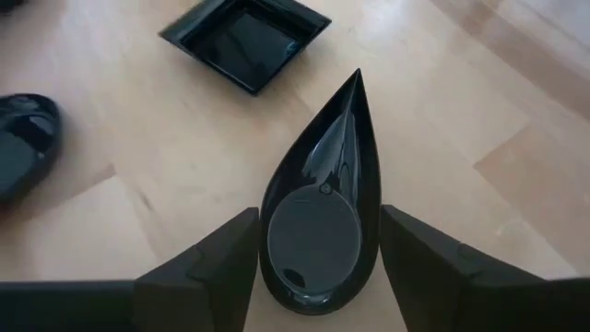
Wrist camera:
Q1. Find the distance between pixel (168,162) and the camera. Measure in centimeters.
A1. approx. 13.4 cm

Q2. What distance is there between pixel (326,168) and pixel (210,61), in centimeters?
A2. approx. 8.6 cm

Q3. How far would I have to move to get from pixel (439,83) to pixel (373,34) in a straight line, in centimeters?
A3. approx. 4.7 cm

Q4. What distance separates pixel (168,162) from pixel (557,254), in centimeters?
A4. approx. 17.0 cm

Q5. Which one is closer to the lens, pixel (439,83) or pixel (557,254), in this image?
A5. pixel (557,254)

